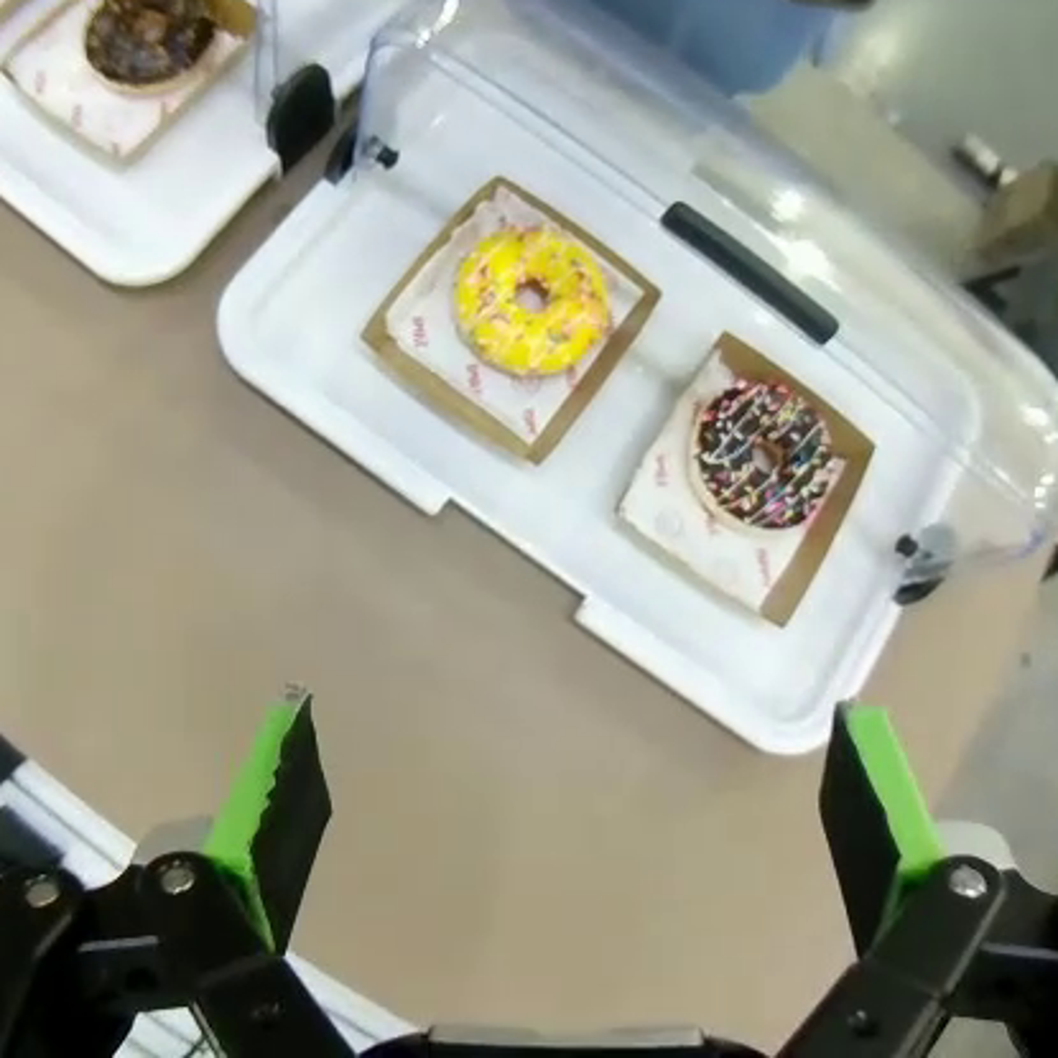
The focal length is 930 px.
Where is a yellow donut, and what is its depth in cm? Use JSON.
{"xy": [511, 268], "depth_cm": 54.5}
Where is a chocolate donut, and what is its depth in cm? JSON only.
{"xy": [760, 457], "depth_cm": 56.7}
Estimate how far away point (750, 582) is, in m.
0.568
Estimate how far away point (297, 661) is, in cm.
51.1
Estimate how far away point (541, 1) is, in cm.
42.9
